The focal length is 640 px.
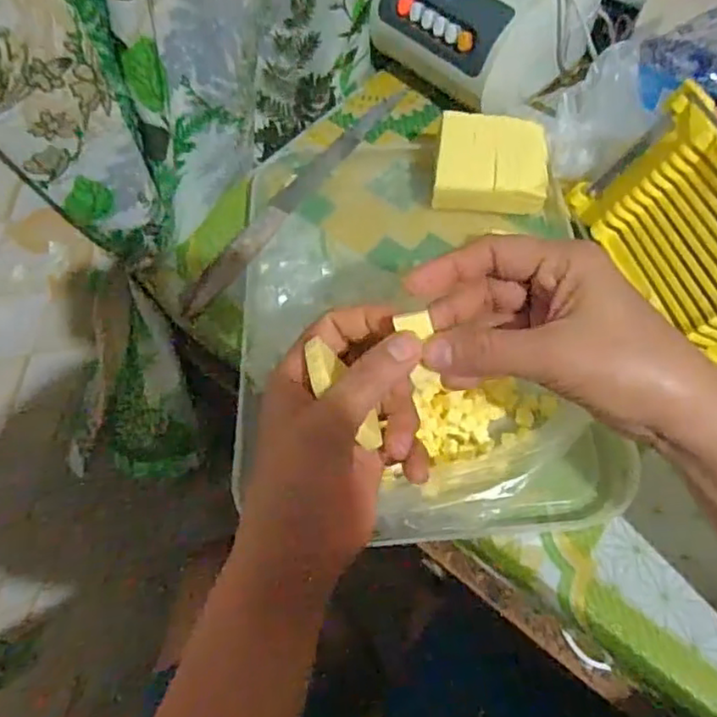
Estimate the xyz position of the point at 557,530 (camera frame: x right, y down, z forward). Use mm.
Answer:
(118, 101, 381)

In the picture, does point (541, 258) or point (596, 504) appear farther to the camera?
point (596, 504)

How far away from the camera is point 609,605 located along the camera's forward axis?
36.4 centimetres

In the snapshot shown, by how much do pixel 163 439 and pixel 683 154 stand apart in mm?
438

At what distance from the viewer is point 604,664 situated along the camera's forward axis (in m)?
0.399

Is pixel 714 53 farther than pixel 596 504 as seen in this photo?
Yes

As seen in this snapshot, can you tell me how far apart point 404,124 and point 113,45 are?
29.4cm

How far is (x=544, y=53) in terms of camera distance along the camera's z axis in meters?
0.493

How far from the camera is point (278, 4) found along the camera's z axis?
0.412 meters

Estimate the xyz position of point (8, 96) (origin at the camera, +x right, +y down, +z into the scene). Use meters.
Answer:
(-0.150, -0.113, 0.275)

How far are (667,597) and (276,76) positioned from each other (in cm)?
42.8

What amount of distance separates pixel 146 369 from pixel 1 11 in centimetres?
30.3

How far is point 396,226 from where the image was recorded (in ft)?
1.613

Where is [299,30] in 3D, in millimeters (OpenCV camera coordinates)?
(-46, -257, 479)

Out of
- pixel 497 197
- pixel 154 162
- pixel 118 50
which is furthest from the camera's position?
pixel 497 197

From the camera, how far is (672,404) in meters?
0.257

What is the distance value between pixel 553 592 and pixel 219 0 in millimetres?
383

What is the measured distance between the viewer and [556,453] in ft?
1.283

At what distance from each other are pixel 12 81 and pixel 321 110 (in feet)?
1.038

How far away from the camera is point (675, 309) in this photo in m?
0.400

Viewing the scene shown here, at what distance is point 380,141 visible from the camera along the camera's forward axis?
21.51 inches

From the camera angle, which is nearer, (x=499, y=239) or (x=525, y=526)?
(x=499, y=239)

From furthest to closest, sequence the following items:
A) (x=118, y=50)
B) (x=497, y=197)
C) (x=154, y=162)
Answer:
(x=497, y=197) → (x=154, y=162) → (x=118, y=50)
